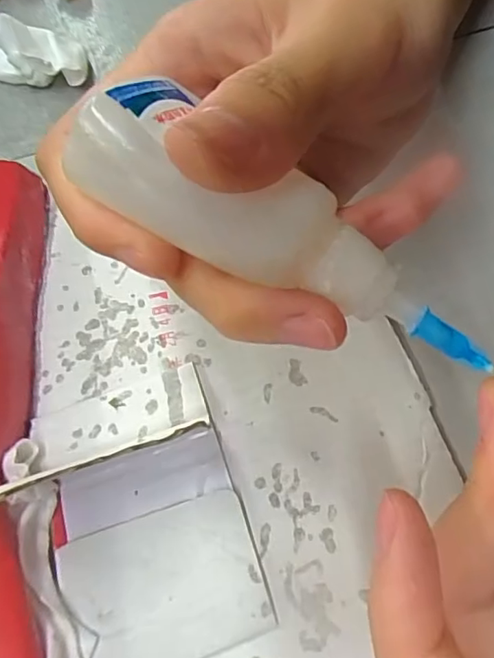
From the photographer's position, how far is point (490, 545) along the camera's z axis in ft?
0.35

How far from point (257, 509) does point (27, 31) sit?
0.21 meters

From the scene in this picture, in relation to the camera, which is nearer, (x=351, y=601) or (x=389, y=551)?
(x=389, y=551)

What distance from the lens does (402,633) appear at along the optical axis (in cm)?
9.2

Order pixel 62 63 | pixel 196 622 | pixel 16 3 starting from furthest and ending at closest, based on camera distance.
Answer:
pixel 16 3, pixel 62 63, pixel 196 622

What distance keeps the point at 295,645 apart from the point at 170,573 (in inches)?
1.47

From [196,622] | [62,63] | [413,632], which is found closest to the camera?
[413,632]

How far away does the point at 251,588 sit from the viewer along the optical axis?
0.497 ft

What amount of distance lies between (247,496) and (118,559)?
3.8 cm

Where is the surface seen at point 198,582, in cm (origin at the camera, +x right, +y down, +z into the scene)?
(-1.2, 6.7, 15.4)

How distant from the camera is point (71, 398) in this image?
179mm

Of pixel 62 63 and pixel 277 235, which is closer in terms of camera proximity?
pixel 277 235

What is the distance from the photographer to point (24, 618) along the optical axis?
0.455 feet

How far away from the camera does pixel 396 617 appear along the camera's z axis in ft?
0.30

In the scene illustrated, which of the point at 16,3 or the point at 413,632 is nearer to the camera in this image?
the point at 413,632

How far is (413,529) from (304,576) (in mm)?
68

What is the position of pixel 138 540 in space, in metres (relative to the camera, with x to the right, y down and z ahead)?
(-0.029, 0.057, 0.159)

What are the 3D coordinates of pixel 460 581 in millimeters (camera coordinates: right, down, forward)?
(42, 49, 109)

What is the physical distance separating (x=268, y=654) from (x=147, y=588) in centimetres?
3.6

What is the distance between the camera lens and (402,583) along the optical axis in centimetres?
9.4

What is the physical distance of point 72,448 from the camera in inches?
6.61

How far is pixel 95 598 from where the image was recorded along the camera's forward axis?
0.15m

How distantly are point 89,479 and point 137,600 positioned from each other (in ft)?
0.11
